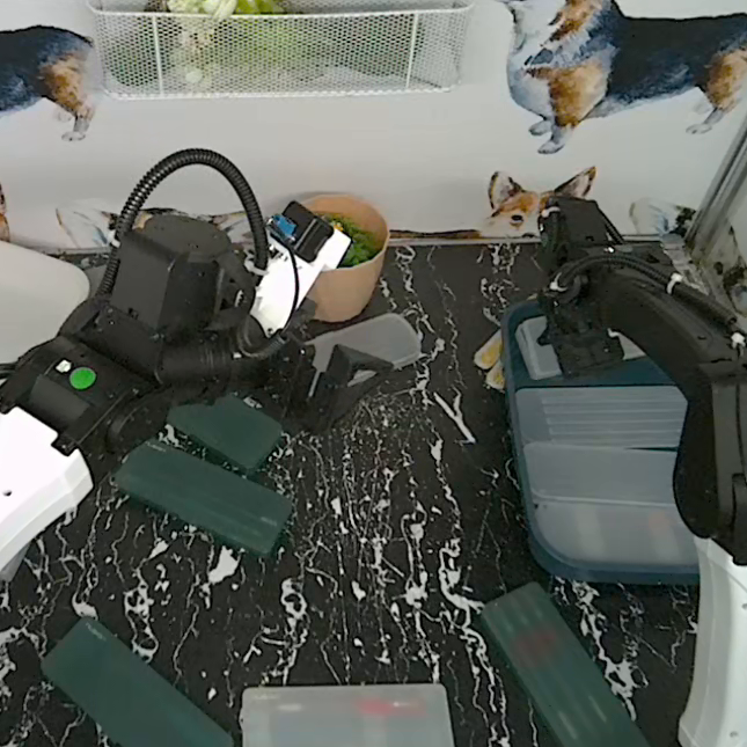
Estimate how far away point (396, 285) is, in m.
1.20
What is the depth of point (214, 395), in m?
0.61
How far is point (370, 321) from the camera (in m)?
1.14
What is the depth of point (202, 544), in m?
0.95
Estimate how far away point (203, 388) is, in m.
0.60
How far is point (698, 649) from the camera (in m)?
0.68
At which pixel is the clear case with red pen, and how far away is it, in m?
(386, 725), 0.824 m
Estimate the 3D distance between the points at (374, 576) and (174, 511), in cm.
23.1
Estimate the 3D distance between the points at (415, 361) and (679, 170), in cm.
47.2
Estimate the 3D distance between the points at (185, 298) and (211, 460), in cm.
50.8
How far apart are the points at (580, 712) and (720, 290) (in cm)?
70.3
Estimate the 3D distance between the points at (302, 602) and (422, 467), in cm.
21.9
